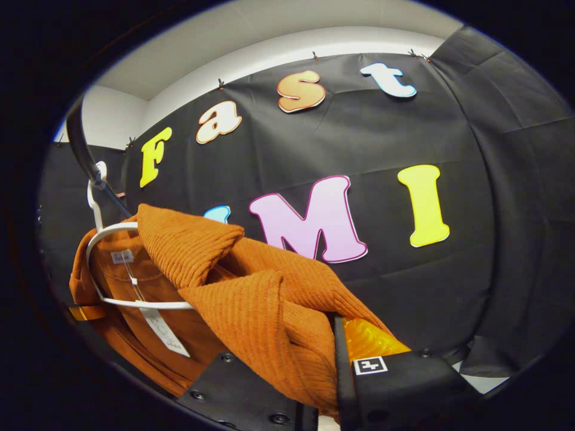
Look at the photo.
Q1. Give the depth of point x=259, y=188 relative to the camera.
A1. Depth: 25.3 in.

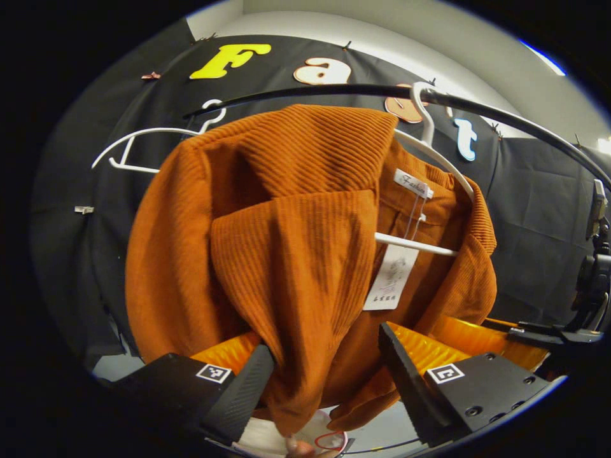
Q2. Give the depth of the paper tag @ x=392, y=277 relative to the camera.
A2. Depth: 6.8 in.

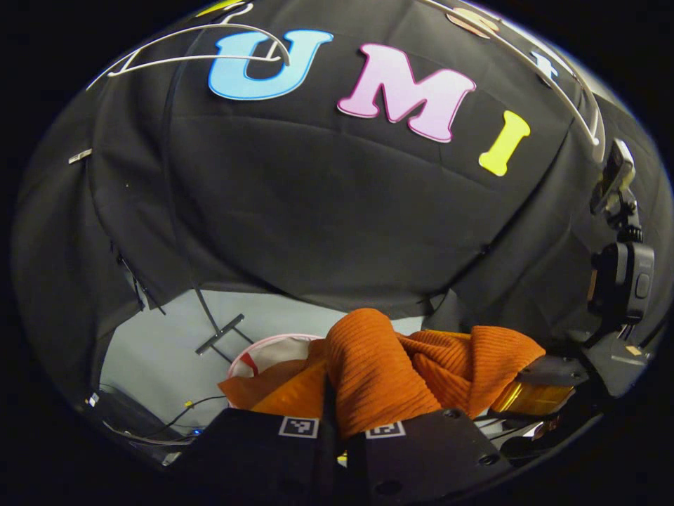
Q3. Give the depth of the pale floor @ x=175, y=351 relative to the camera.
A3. Depth: 30.4 in.

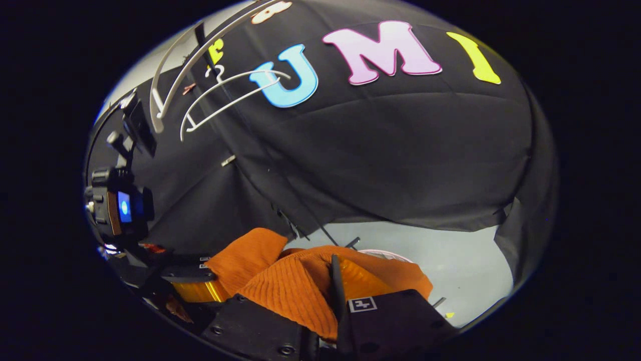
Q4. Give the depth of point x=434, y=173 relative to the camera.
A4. Depth: 23.3 in.

